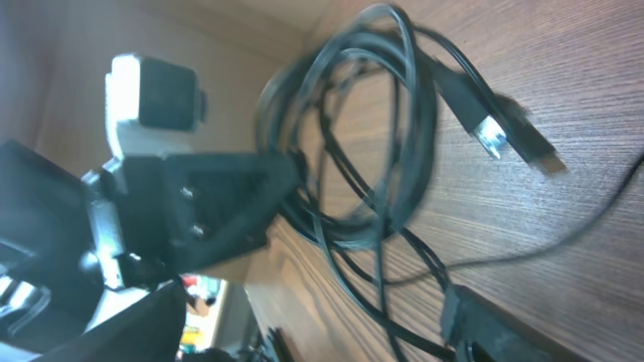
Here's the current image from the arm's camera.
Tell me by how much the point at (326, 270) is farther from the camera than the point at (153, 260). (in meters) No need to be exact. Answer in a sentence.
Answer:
Seen from the camera, the point at (326, 270) lies further off than the point at (153, 260) by about 0.30m.
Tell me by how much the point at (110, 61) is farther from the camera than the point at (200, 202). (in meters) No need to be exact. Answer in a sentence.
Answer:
Seen from the camera, the point at (110, 61) lies further off than the point at (200, 202) by about 0.68m.
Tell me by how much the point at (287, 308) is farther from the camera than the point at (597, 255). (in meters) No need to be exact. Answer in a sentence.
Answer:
Seen from the camera, the point at (287, 308) lies further off than the point at (597, 255) by about 0.41m.
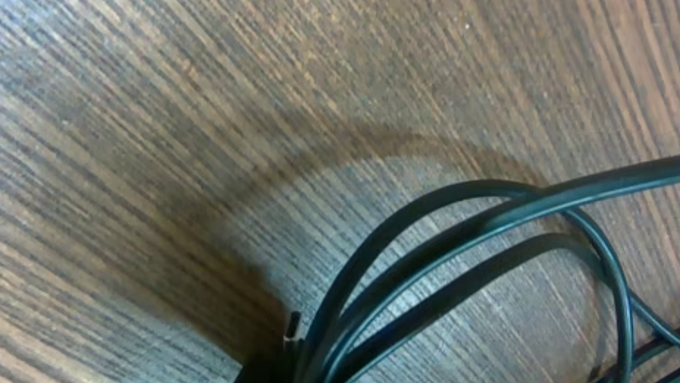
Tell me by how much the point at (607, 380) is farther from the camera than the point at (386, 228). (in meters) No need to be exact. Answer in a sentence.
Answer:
Seen from the camera, the point at (607, 380) lies further off than the point at (386, 228) by about 0.05m.
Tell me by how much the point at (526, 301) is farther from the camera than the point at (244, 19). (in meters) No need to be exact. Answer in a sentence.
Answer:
Seen from the camera, the point at (526, 301) lies further off than the point at (244, 19) by about 0.05m.
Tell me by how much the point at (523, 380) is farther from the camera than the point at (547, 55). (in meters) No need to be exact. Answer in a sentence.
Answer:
Seen from the camera, the point at (523, 380) lies further off than the point at (547, 55) by about 0.03m.
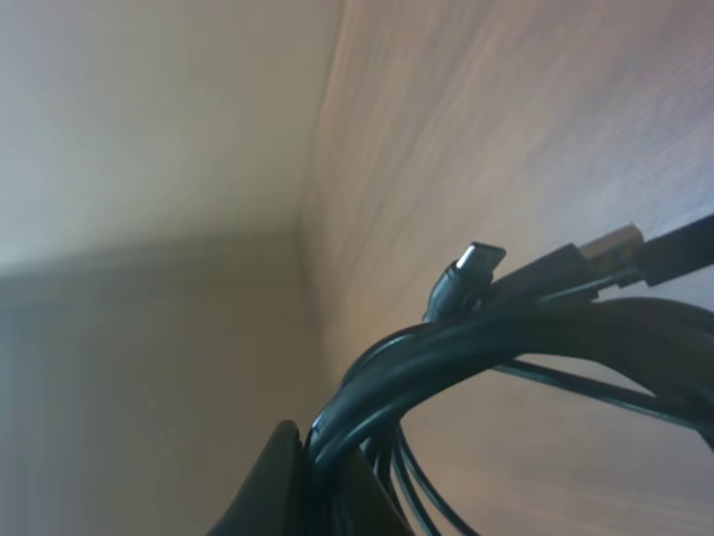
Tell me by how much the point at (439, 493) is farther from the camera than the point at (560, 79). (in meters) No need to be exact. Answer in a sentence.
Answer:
Seen from the camera, the point at (439, 493) lies further off than the point at (560, 79) by about 0.24m.
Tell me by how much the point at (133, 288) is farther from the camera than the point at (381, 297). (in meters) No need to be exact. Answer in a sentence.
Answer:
Seen from the camera, the point at (133, 288) lies further off than the point at (381, 297) by about 0.43m.
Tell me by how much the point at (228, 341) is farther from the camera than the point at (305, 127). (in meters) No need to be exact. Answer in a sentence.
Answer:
Seen from the camera, the point at (228, 341) lies further off than the point at (305, 127) by about 0.24m.
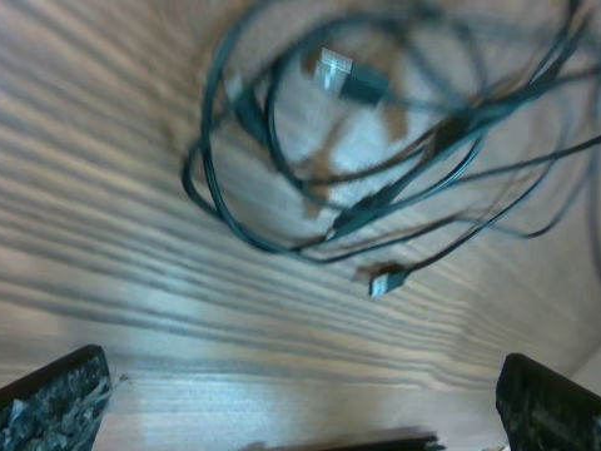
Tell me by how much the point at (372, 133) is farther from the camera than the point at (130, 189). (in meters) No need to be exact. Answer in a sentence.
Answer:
Seen from the camera, the point at (372, 133) lies further off than the point at (130, 189) by about 0.04m.
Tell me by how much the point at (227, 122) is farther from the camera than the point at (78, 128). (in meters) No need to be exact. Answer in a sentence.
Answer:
Seen from the camera, the point at (227, 122) lies further off than the point at (78, 128) by about 0.02m.
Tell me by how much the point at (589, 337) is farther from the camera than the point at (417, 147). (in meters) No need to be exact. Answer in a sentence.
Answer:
Seen from the camera, the point at (589, 337) lies further off than the point at (417, 147) by about 0.43m.
